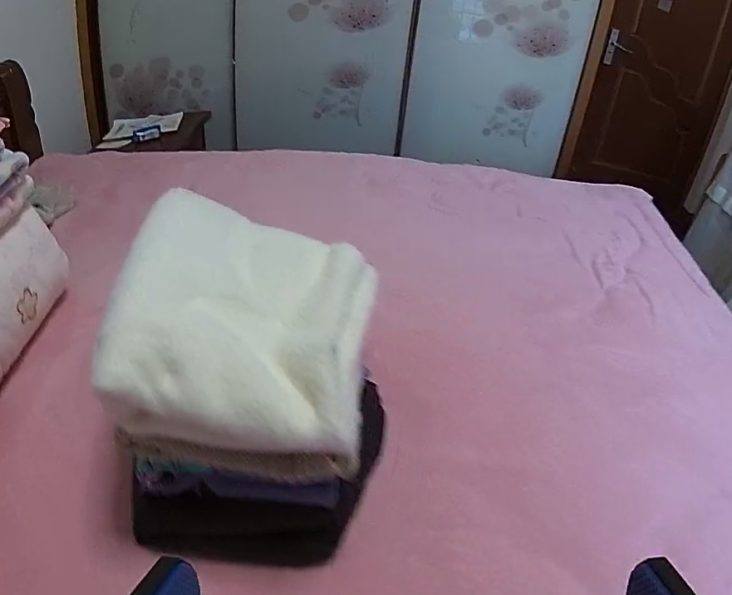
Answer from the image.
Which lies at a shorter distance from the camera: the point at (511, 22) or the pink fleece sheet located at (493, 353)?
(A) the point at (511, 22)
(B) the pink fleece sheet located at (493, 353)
B

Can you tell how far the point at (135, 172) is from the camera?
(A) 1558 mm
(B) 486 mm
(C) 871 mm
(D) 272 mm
A

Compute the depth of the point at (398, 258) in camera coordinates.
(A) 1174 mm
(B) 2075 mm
A

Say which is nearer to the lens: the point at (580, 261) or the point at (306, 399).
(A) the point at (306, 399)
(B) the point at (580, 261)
A

